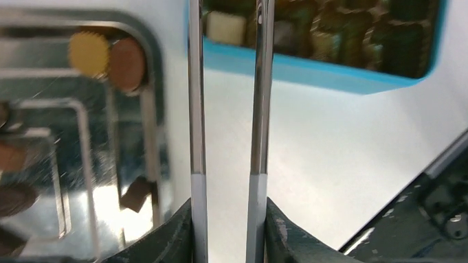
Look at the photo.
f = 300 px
To look directly at the round brown disc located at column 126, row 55, should a person facing the camera head-on turn right or left?

right

If a reach ended at the cream square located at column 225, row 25 instead of the round brown disc, which way must the arm go to fix it, left or right?

left

